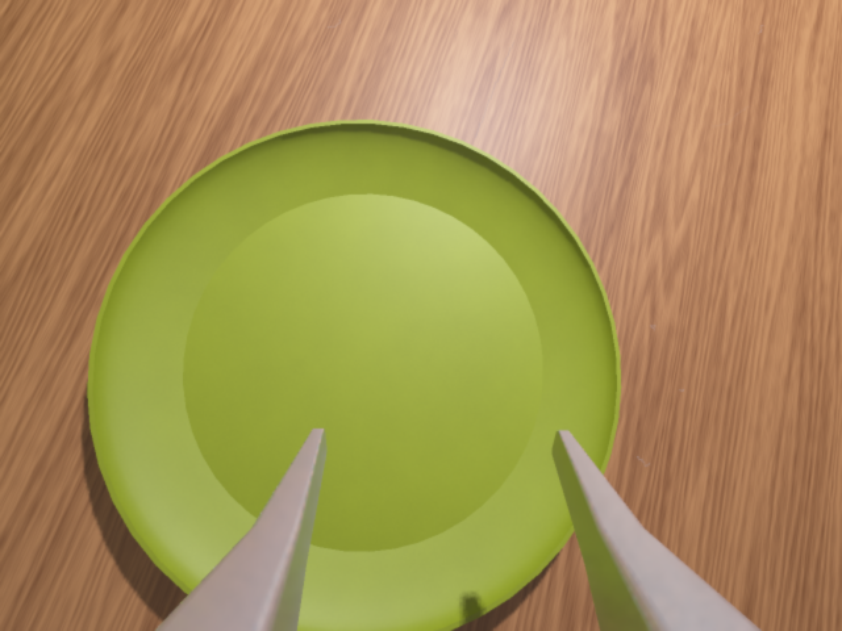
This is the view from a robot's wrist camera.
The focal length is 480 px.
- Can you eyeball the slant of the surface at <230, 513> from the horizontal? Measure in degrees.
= 20
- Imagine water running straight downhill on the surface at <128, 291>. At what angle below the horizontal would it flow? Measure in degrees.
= 39
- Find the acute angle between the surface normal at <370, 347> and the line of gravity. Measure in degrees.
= 0
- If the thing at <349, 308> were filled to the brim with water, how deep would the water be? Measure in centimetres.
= 1.5
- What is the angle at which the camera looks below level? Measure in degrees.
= 76
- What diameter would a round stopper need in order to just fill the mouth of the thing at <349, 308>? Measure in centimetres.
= 19.5
